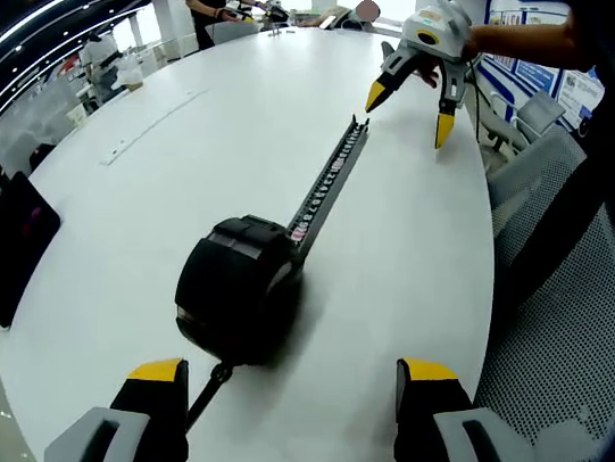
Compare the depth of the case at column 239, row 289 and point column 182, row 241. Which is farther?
point column 182, row 241
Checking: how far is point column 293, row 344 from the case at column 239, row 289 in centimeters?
9.1 cm
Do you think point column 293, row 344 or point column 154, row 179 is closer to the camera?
point column 293, row 344
